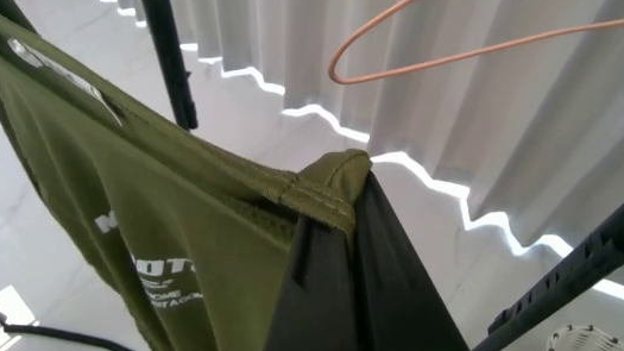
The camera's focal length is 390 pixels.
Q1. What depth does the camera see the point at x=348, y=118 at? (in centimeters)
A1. 151.7

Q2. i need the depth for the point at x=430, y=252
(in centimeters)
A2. 122.2

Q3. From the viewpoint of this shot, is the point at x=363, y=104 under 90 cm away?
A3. no

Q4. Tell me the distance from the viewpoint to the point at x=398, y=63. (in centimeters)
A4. 118.4

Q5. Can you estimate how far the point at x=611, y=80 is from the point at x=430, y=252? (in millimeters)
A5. 652

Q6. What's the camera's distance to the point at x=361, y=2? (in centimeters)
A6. 117.8

